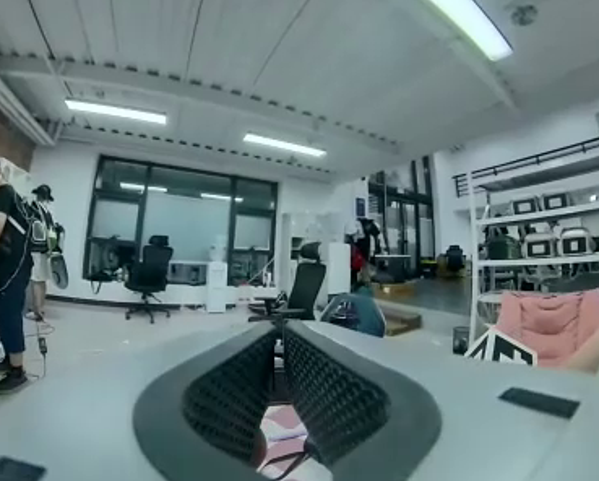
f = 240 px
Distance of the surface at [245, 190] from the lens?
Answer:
497 cm.
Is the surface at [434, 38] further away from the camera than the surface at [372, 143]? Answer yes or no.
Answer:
No.
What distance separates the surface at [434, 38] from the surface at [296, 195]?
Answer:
401 cm.
